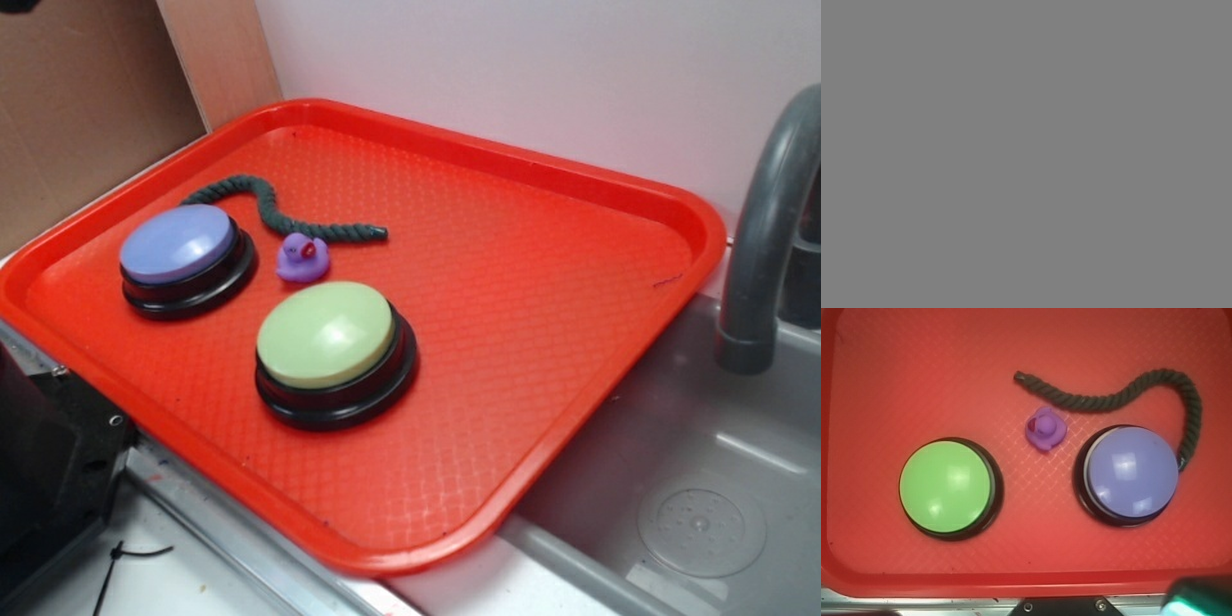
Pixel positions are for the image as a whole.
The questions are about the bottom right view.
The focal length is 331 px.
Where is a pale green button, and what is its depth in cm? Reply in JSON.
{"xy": [948, 488], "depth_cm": 25.2}
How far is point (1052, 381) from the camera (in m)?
0.289
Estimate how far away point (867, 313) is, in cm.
29.3
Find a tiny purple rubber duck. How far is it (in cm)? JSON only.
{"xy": [1045, 429], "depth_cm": 26.3}
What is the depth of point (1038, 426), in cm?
26.4
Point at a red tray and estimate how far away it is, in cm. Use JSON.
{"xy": [917, 357], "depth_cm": 29.0}
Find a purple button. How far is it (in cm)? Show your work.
Location: (1131, 475)
Endpoints: (1131, 426), (1131, 525)
Apparent span = 525 - 426 = 99 px
Real span ≈ 7.8 cm
Depth = focal length * real span / apparent span = 331 * 7.8 / 99 = 26.1 cm
